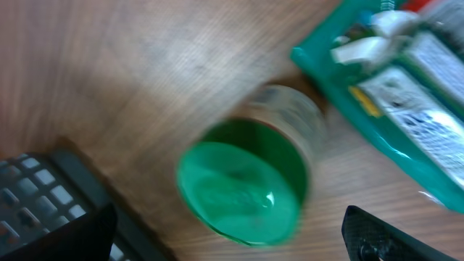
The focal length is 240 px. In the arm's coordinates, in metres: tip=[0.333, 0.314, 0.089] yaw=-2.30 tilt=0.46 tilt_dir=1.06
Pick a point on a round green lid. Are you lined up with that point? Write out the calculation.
Round green lid: pixel (243, 192)
Spot straight below the gripper: (245, 190)
Offset right in the image ≈ -0.001 m
Offset up in the image ≈ -0.002 m
Image right, in the arm's axes = (cos(yaw), sin(yaw)) = (cos(-2.30), sin(-2.30)) = (-0.666, -0.746)
Image up, in the arm's axes = (-sin(yaw), cos(yaw)) = (0.746, -0.666)
Move = offset right × image right + offset up × image up = -0.001 × (-0.666, -0.746) + (-0.002) × (0.746, -0.666) = (-0.001, 0.002) m
Target = tip + move = (0.333, 0.314) + (-0.001, 0.002) = (0.332, 0.316) m
Length of the move = √((-0.001)² + 0.002²) = 0.002 m
Lined up (within 0.02 m)? 0.002 < 0.02, so yes
